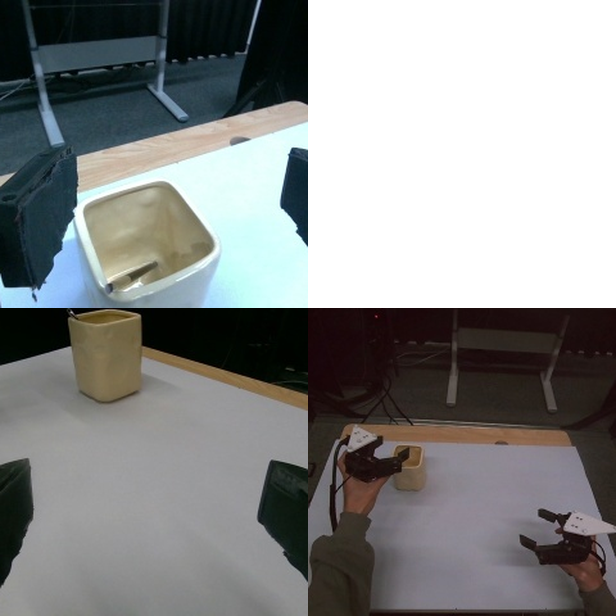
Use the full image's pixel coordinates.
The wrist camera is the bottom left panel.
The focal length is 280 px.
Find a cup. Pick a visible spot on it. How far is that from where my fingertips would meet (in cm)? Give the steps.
Where the fingertips would meet: pixel (139, 477), depth ≈ 11.2 cm
Cup: pixel (105, 357), depth ≈ 36.6 cm
Ahead = object depth - fingertip depth = 36.6 - 11.2 = 25.4 cm
Right of the fingertips ≈ -2.4 cm
Down from the fingertips ≈ -14.4 cm
Distance = sqrt(ahead^2 + right^2 + down^2) = sqrt(25.4^2 + (-2.4)^2 + (-14.4)^2) = 29.3 cm
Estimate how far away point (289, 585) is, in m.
0.190
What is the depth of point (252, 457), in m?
0.301
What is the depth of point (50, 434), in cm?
35.6
